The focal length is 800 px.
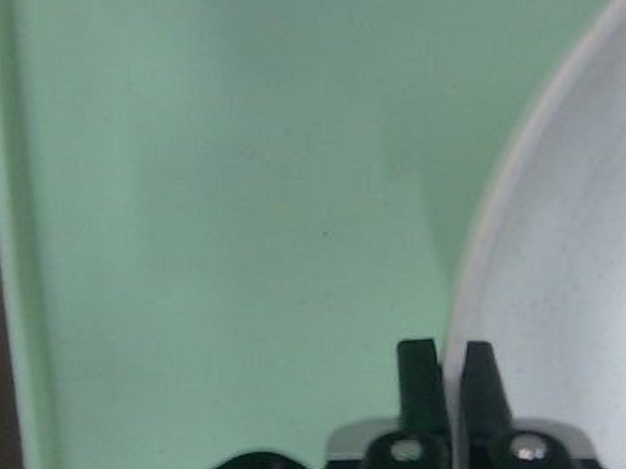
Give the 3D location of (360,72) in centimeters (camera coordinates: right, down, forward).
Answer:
(1.2, -4.1, 20.1)

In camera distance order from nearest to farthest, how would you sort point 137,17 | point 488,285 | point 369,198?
1. point 488,285
2. point 137,17
3. point 369,198

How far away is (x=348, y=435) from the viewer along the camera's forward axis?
0.123 metres

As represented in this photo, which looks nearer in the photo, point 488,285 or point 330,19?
point 488,285

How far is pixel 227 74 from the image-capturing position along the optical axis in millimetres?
195

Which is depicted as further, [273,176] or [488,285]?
[273,176]

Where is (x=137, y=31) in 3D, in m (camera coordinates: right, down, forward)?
(-0.041, -0.048, 0.189)

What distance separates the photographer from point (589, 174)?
0.170m

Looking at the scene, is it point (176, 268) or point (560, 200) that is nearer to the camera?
point (560, 200)

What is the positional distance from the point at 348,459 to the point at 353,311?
102 millimetres

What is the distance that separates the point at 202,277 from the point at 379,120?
6.0cm

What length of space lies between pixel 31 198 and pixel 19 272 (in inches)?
0.71

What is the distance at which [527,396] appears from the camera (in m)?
0.180

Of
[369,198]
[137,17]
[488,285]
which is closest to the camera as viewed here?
[488,285]

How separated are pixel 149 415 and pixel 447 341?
0.296 ft

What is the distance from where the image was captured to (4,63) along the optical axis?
0.608 ft

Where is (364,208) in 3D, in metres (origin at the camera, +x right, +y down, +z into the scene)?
(0.014, -0.007, 0.210)

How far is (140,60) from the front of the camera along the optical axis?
0.191m

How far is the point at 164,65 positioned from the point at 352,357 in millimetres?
91

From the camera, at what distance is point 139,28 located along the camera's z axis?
189 millimetres

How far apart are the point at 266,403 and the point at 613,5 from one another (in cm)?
13.2

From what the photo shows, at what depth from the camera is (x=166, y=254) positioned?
0.203 metres

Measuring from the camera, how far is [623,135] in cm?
16.9
